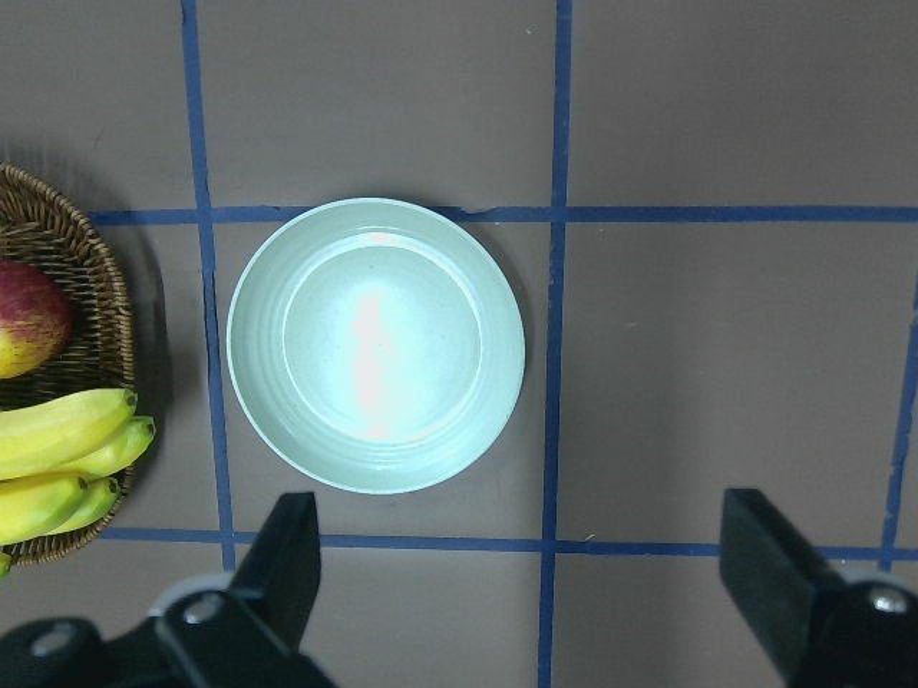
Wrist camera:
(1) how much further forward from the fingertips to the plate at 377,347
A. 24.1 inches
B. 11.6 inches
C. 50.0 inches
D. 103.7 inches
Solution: B.
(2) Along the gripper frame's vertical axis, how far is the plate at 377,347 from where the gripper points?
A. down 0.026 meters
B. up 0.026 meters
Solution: A.
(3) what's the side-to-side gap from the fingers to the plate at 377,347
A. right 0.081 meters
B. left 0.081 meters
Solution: B.
